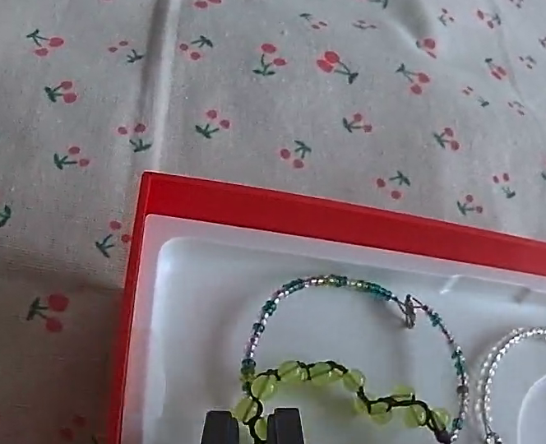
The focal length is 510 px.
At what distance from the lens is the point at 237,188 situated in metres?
0.15

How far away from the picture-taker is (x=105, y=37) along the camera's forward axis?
9.29 inches

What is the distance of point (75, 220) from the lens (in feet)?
0.62

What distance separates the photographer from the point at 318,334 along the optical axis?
153 millimetres

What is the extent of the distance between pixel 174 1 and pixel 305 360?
18.0cm

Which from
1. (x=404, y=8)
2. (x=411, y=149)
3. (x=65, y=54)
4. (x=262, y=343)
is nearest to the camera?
(x=262, y=343)

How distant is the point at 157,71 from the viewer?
0.23 metres

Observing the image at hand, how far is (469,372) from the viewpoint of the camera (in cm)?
16.0

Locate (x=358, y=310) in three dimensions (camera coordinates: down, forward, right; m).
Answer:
(0.024, 0.160, 0.023)

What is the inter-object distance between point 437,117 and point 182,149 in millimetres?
113

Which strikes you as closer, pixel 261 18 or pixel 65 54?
pixel 65 54

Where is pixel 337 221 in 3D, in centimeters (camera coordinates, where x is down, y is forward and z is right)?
(0.0, 16.1, 1.7)

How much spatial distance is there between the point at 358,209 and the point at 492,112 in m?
0.15

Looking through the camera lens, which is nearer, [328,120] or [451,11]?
[328,120]

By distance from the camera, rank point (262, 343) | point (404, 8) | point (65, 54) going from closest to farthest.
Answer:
1. point (262, 343)
2. point (65, 54)
3. point (404, 8)

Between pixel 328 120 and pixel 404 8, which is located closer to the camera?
pixel 328 120

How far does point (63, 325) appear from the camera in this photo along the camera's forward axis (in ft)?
0.56

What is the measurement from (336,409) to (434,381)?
0.03 m

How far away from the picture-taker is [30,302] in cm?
16.9

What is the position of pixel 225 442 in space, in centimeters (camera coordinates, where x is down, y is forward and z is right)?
(3.9, 10.3, -0.8)

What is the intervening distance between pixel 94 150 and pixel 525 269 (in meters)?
0.15

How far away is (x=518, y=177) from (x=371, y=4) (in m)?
0.12

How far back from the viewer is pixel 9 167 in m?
0.19
